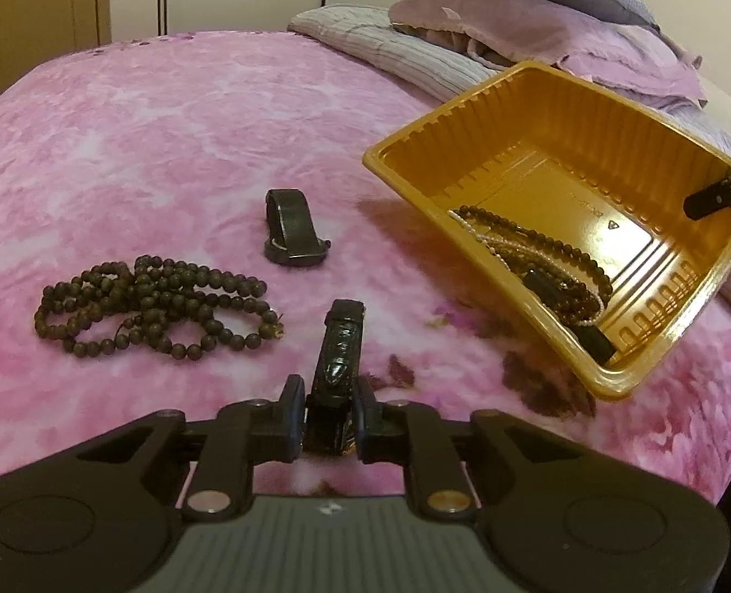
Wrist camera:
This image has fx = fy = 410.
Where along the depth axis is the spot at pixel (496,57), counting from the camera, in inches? 22.7 inches from the camera.
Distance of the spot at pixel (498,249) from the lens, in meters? Estimated at 0.301 meters.
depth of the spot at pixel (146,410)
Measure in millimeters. I'd say 158 millimeters.
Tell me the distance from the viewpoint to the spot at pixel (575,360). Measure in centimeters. The spot at pixel (575,360) sits about 17.9 centimeters away.
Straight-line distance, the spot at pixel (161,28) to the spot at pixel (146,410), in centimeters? ~222.5 centimeters
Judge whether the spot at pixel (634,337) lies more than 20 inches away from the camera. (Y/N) N
